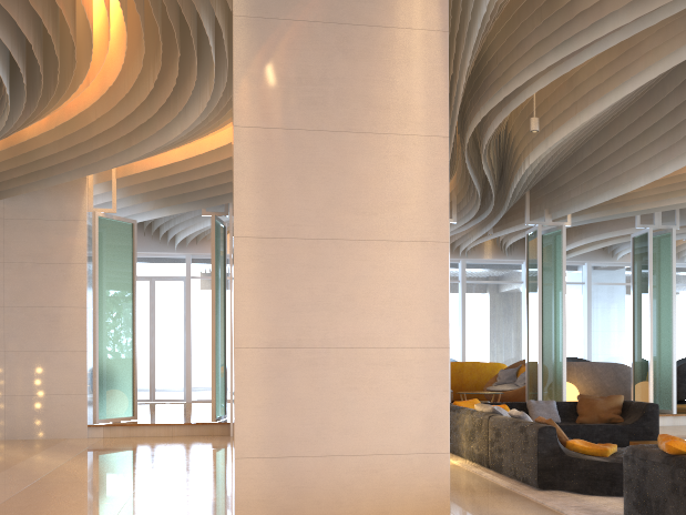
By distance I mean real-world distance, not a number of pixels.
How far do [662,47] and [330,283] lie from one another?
3835 mm

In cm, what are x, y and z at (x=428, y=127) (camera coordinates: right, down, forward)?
(51, -77, 590)

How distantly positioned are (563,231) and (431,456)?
1110cm

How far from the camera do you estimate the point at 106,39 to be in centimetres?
966

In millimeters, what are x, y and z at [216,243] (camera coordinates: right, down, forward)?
(-1953, -198, 15817)

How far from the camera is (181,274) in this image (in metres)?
22.8

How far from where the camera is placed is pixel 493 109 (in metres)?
9.93

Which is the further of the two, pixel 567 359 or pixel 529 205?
pixel 567 359

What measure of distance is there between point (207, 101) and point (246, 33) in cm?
349

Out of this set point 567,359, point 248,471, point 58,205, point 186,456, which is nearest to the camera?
point 248,471

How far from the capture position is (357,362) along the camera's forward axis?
5709 millimetres

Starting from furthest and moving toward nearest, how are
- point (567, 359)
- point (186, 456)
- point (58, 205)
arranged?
point (567, 359) > point (58, 205) > point (186, 456)

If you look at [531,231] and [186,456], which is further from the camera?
[531,231]

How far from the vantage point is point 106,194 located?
16.9 m

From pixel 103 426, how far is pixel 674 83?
31.8 feet

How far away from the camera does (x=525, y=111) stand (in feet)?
36.0

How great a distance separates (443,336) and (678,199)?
9.89 meters

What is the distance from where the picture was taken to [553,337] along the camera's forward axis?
649 inches

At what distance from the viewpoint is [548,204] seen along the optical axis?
1623cm

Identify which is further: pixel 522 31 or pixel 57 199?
pixel 57 199

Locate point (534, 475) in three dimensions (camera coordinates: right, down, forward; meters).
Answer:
(1.68, 1.91, 8.40)

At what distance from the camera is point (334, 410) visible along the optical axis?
5.67m

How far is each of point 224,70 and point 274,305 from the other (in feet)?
13.0
